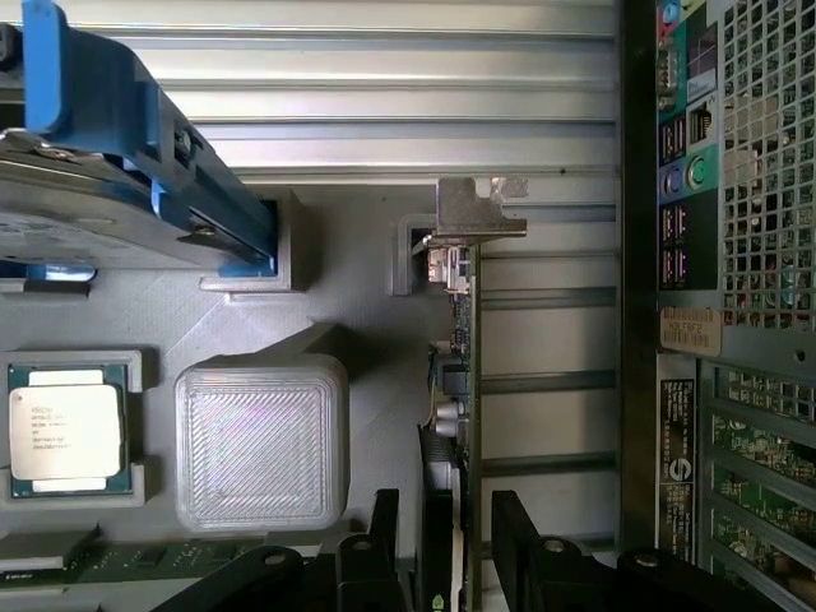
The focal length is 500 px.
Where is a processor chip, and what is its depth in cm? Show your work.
Location: (64, 427)
Edge pixels: (64, 387), (67, 478)
Span in pixels = √((67 − 64)² + (478 − 387)²) = 91 px
Physical span ≈ 3.7 cm
Distance from the camera = focal length × physical span / span in pixels = 500 × 3.7 / 91 = 20.3 cm
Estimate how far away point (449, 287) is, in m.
0.151
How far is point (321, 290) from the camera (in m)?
0.225
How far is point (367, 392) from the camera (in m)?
0.227
